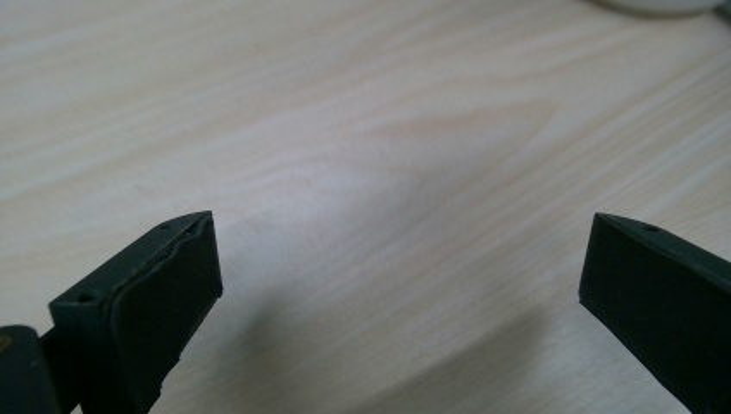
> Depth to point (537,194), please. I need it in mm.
123 mm.
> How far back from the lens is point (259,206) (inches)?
Point (259,206) sits about 4.8 in away.
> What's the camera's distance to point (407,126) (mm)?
It's roughly 135 mm from the lens.
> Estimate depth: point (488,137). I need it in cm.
Around 13.3 cm.
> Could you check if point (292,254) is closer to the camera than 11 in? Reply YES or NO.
YES
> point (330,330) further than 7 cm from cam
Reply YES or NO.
YES
